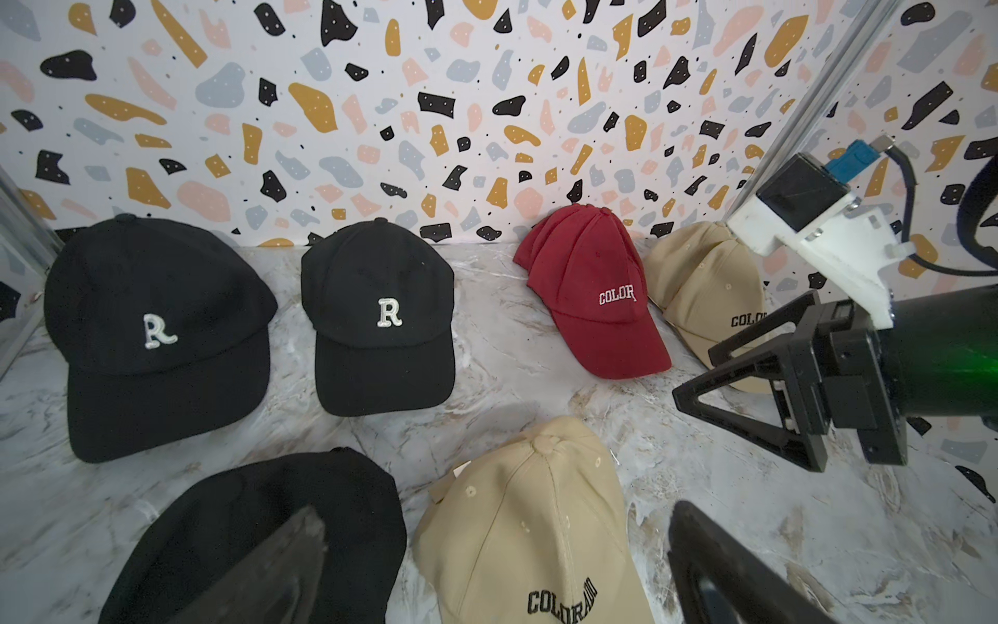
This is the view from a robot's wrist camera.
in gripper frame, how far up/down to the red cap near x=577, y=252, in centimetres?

For the arm to point straight at the red cap near x=577, y=252, its up/down shift in the end effector's frame is 5 centimeters down.

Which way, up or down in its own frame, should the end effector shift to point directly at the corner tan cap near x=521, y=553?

For pointing at the corner tan cap near x=521, y=553, the required vertical shift in the end effector's frame is down.

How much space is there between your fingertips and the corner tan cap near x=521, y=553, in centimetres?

From the fingertips, the distance to the corner tan cap near x=521, y=553 comes to 20 centimeters.

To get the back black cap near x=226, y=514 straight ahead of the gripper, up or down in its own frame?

In the gripper's frame, the vertical direction toward the back black cap near x=226, y=514 is down.

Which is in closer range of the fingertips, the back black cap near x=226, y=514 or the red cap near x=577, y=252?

Of the back black cap near x=226, y=514 and the red cap near x=577, y=252, the fingers are closer to the back black cap.

